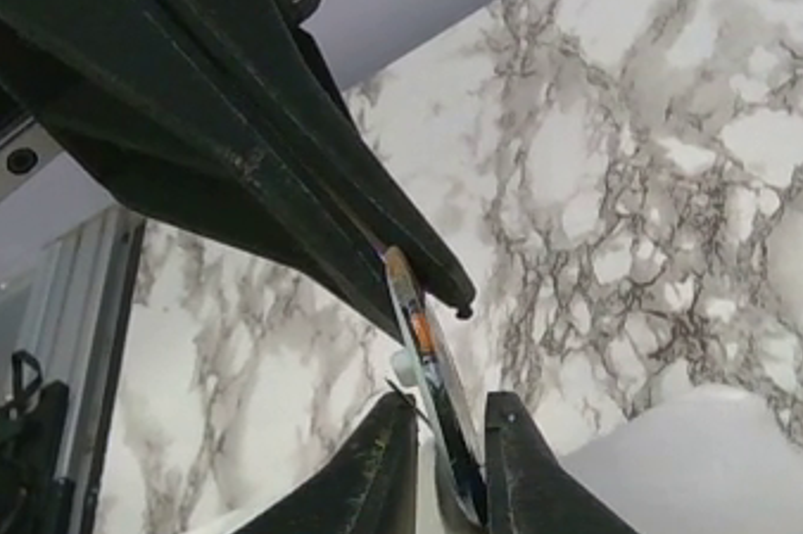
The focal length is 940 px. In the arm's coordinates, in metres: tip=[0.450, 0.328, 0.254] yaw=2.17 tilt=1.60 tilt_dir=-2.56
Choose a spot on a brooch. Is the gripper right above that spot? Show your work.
Brooch: pixel (428, 357)
Spot straight below the gripper: (450, 412)
Error right in the picture ≈ 0.004 m
Error up in the picture ≈ 0.001 m
Picture right, in the arm's axes = (cos(yaw), sin(yaw)) = (cos(2.17), sin(2.17)) = (-0.564, 0.826)
Picture up, in the arm's axes = (-sin(yaw), cos(yaw)) = (-0.826, -0.564)
Move = error right * picture right + error up * picture up = 0.004 * (-0.564, 0.826) + 0.001 * (-0.826, -0.564) = (-0.003, 0.003) m
Goal = tip + move = (0.450, 0.328) + (-0.003, 0.003) = (0.447, 0.331) m
Distance to move = sqrt((-0.003)^2 + 0.003^2) = 0.004 m
Lined up (within 0.02 m)? 0.004 < 0.02, so yes
